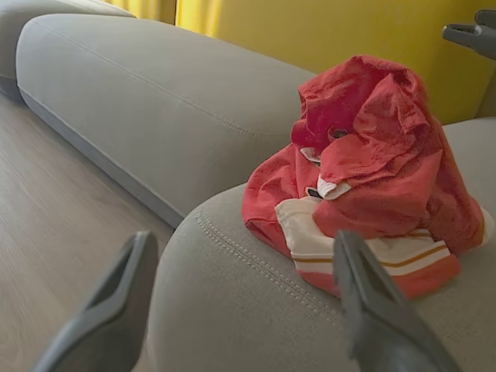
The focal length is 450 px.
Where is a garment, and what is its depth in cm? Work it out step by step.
Location: (366, 158)
Opposite edges: (258, 236), (448, 147)
Size in the image = √((448 - 258)² + (236 - 147)²) = 210 px
Physical size ≈ 19.9 cm
Depth = focal length × physical size / size in the image = 450 × 19.9 / 210 = 42.6 cm
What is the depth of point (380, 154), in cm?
40.5
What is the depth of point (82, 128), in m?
1.18
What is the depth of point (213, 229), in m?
0.49
